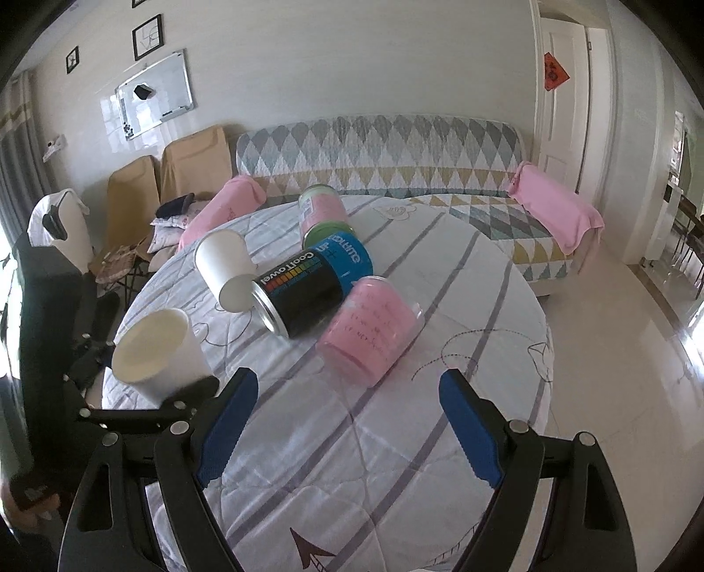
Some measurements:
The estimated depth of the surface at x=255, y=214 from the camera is 479 millimeters.
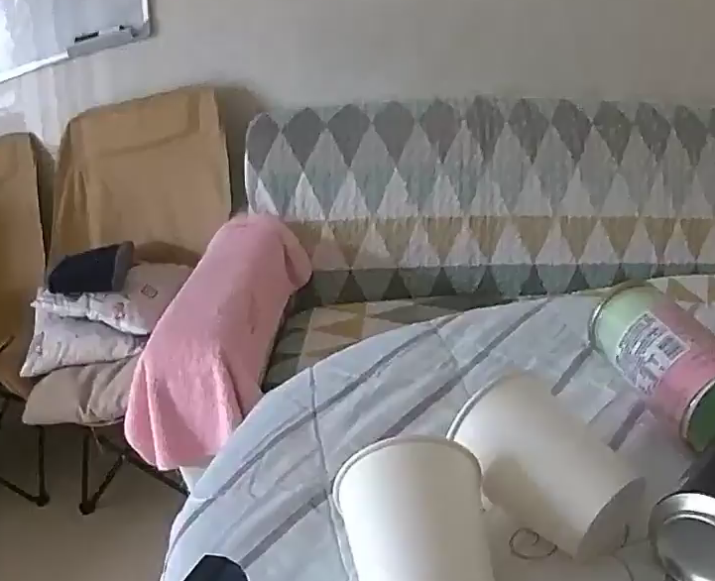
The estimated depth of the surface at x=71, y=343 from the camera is 1240 millimeters.
